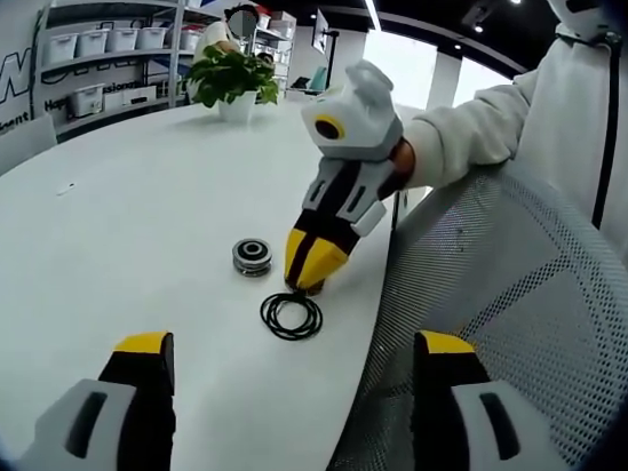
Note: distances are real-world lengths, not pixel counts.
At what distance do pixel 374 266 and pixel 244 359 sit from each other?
185mm

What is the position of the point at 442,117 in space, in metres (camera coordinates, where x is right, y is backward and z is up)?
(0.152, -0.229, 0.136)

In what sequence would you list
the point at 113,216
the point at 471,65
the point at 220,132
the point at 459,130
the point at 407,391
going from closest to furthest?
the point at 407,391
the point at 459,130
the point at 113,216
the point at 220,132
the point at 471,65

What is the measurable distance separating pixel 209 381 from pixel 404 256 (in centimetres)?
28.2

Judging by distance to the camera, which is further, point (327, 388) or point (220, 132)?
point (220, 132)

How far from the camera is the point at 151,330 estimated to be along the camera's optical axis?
6.40 inches

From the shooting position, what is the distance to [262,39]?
11.095 ft

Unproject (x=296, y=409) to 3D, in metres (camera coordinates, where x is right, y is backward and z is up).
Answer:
(-0.011, -0.143, -0.128)

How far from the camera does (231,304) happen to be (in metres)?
0.21

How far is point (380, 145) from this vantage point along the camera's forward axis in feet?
0.59

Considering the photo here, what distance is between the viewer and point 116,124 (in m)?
0.73

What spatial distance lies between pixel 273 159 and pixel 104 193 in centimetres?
37.2

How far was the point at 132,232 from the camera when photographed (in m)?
0.25

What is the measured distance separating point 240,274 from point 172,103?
265.5 centimetres

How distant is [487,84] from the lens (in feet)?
12.39

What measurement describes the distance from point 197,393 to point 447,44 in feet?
21.27

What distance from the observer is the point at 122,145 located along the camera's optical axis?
19.77 inches

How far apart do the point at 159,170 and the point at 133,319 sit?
0.35 metres

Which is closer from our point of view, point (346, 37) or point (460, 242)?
point (460, 242)

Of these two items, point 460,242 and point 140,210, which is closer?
point 460,242

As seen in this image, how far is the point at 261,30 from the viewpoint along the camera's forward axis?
2.80m

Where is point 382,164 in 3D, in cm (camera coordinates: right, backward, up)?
(5.9, -19.5, 6.1)

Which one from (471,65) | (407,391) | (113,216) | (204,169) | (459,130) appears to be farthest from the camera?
(471,65)
